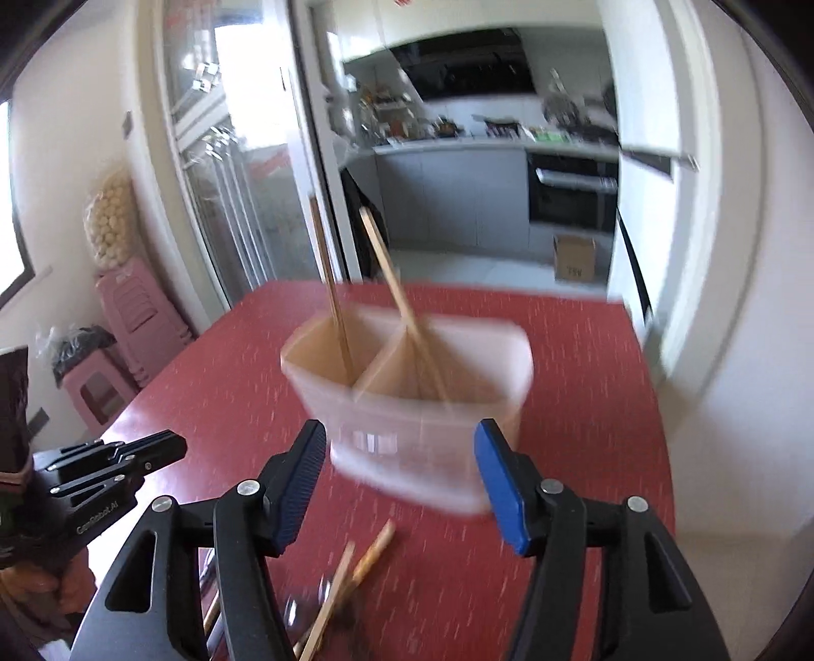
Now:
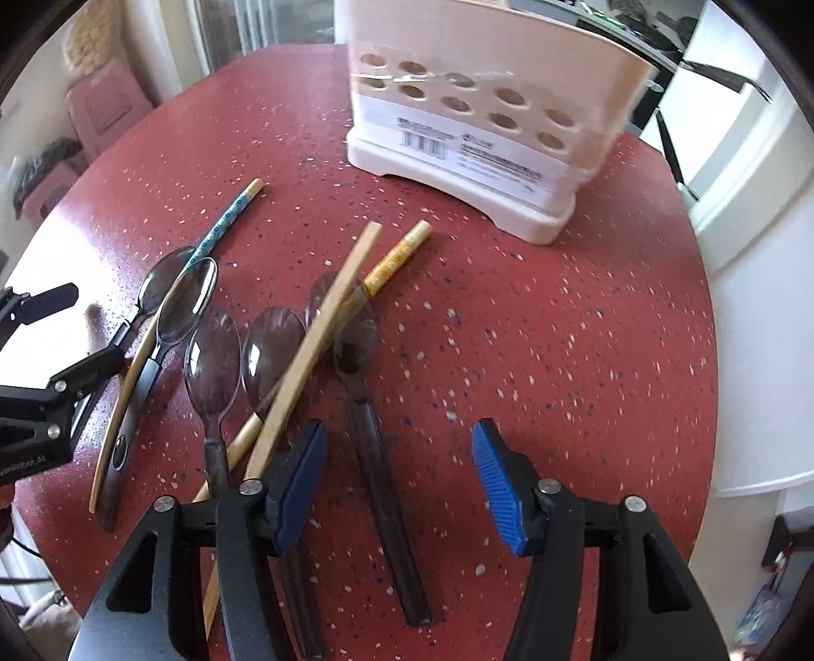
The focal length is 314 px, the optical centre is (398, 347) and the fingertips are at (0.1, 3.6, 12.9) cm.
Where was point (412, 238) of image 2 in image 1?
[380, 543]
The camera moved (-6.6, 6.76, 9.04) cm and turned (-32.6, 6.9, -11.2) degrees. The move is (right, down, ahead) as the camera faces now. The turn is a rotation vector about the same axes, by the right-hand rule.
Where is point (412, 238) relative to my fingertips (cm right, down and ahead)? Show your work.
Same point in image 1: (380, 543)
Lens distortion: too large to triangulate
Estimated depth ≈ 15.9 cm
Right of the camera ≈ 0.7 cm
Down from the camera ≈ -5.8 cm
Offset = (right, down, depth) - fingertips = (0.7, -5.8, 15.9) - (0.1, 3.6, 12.9) = (0.6, -9.4, 3.0) cm
Is that point where the fingertips would close? no
